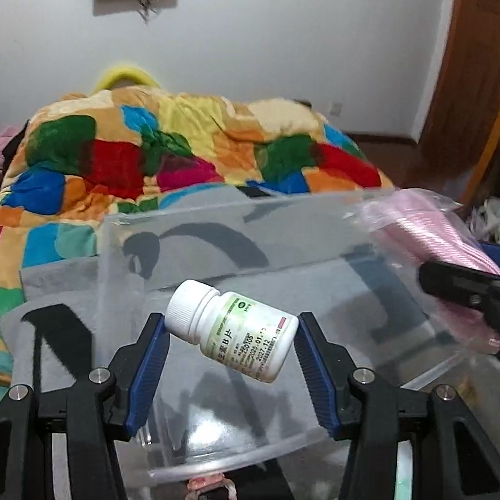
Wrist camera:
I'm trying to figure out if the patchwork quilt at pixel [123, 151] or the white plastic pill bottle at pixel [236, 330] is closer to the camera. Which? the white plastic pill bottle
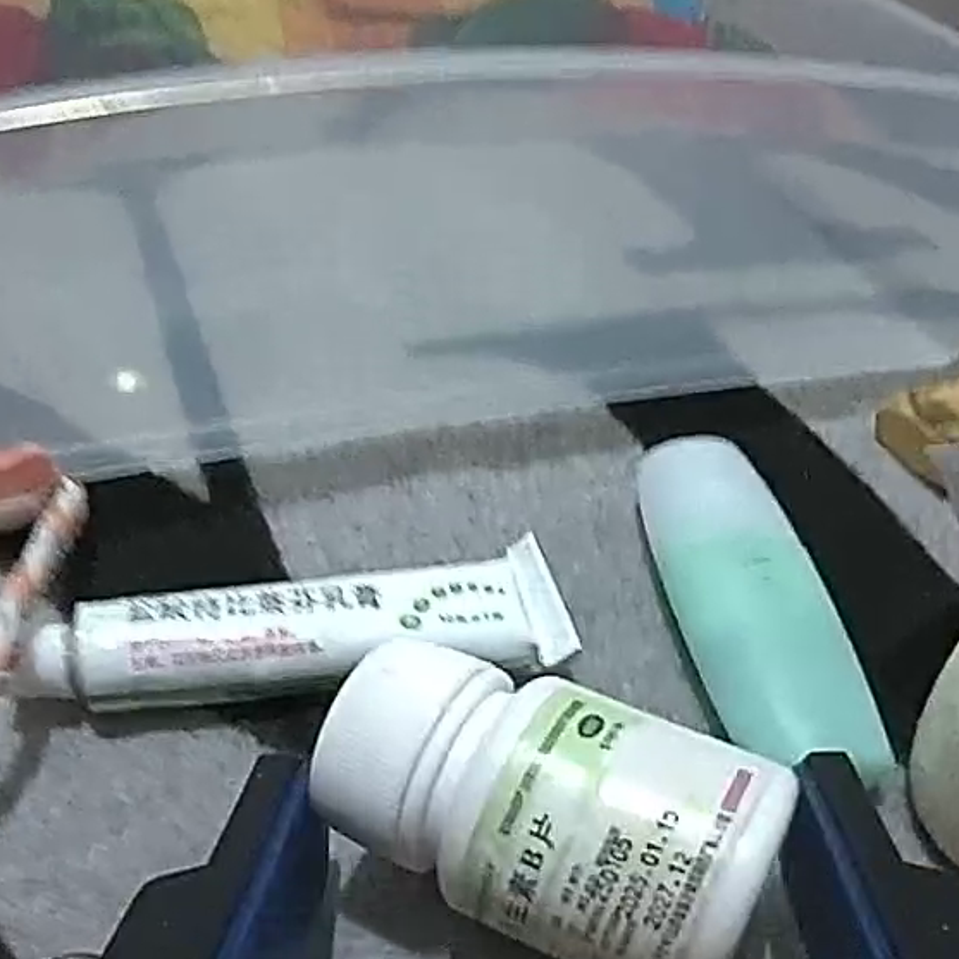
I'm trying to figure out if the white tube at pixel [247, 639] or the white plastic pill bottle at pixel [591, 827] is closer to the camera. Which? the white plastic pill bottle
